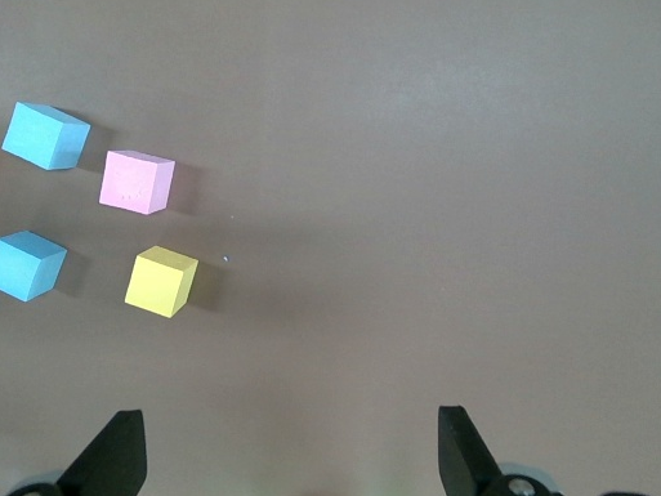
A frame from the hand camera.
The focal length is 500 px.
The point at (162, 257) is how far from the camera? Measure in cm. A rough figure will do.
62
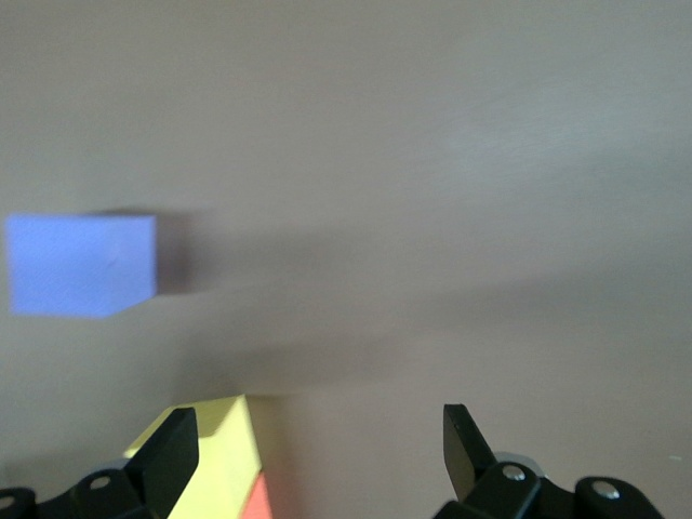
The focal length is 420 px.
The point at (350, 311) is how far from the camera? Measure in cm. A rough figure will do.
31
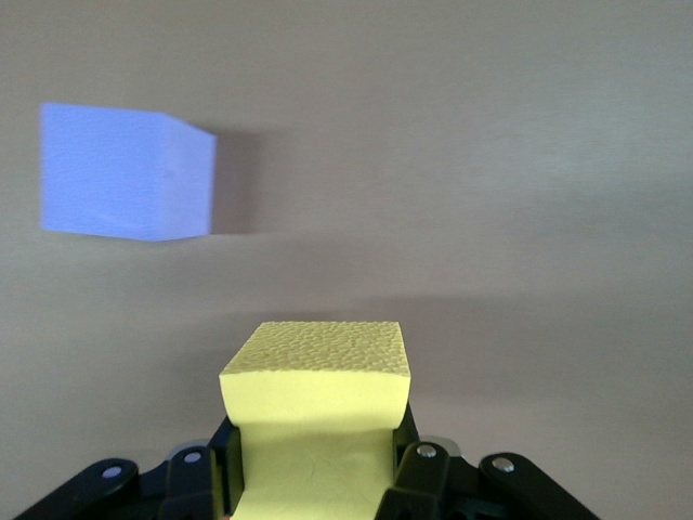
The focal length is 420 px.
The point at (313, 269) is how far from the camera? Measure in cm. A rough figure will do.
25
